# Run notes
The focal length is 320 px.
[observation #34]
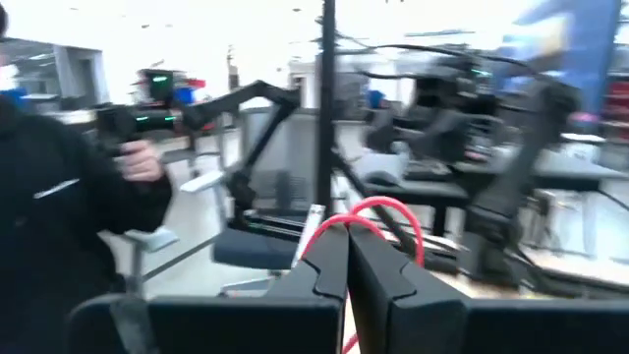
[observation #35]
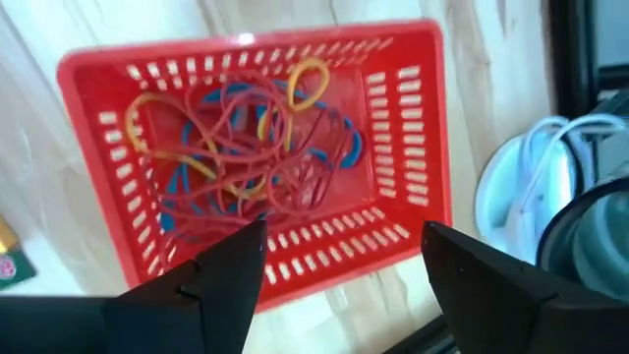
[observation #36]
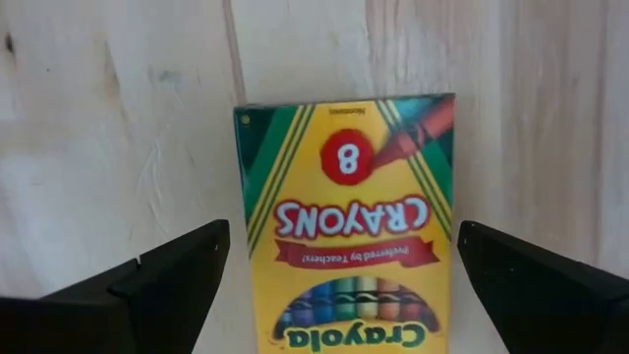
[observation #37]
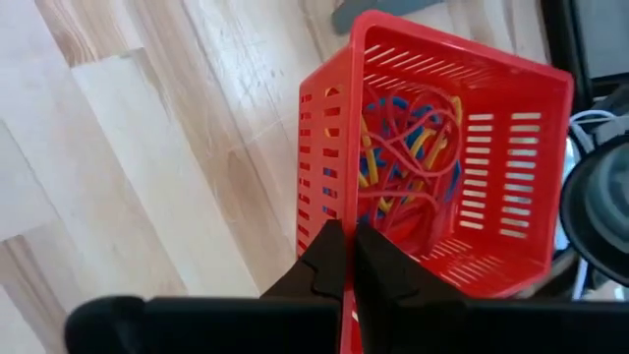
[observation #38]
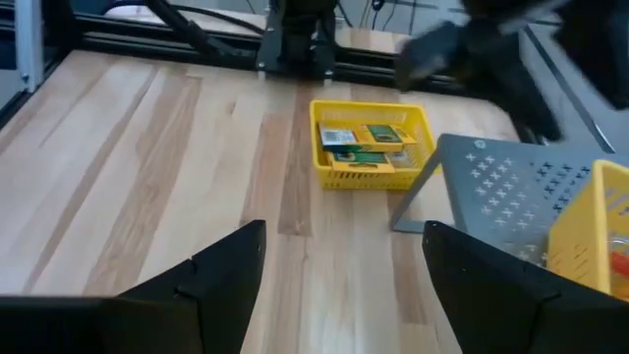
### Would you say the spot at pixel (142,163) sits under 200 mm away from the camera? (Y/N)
N

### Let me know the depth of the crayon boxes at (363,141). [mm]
Roughly 383 mm

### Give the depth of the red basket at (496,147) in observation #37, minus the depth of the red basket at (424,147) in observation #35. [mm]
26 mm

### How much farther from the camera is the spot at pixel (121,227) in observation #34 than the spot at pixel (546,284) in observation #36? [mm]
669 mm

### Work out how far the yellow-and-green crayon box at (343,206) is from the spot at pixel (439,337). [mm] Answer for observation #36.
Roughly 61 mm

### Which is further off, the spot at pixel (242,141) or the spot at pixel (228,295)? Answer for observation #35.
The spot at pixel (242,141)

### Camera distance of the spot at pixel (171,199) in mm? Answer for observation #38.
Roughly 370 mm

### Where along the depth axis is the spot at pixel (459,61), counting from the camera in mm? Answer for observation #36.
Roughly 103 mm

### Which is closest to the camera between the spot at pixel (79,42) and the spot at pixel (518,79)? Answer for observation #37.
The spot at pixel (518,79)

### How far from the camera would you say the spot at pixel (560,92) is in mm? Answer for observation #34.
Roughly 576 mm

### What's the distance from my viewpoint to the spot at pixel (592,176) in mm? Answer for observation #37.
Roughly 219 mm

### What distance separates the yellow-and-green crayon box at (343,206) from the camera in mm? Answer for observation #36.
Roughly 102 mm

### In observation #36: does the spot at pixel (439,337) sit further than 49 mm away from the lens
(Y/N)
Y

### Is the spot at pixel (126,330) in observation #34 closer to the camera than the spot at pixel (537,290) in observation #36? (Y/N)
Y

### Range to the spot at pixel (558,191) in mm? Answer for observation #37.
Roughly 170 mm

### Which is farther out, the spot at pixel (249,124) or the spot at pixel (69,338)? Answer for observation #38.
The spot at pixel (249,124)

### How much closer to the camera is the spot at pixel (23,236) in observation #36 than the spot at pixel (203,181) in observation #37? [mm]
102 mm

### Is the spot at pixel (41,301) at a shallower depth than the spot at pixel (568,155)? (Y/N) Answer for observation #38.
Y

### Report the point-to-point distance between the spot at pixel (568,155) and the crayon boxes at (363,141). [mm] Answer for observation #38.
Roughly 196 mm

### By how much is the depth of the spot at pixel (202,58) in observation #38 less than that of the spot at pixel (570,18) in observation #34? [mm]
377 mm

